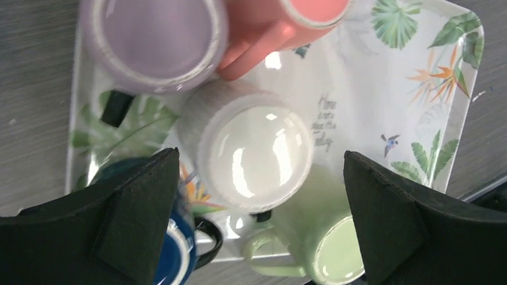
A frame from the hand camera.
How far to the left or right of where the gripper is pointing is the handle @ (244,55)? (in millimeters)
Left: 12 mm.
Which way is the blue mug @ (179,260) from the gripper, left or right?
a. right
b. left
b. left
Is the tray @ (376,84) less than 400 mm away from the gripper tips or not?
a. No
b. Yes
b. Yes
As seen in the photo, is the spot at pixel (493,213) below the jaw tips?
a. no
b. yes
b. yes
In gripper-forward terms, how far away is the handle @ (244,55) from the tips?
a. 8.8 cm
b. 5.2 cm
a. 8.8 cm
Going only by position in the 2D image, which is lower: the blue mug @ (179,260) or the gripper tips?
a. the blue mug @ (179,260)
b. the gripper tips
a. the blue mug @ (179,260)
